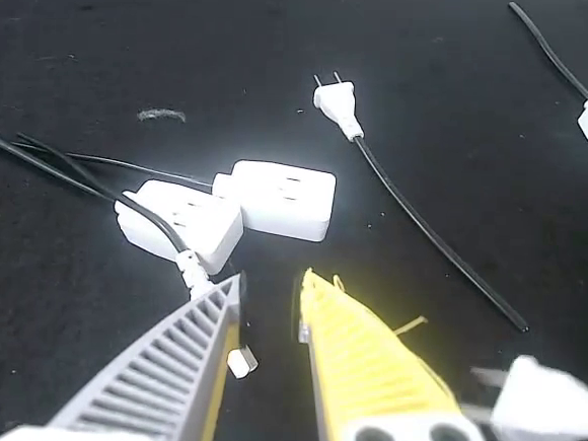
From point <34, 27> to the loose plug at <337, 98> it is 21 cm.
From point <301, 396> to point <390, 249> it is 8 cm.
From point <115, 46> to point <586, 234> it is 29 cm.
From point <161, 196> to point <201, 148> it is 5 cm.
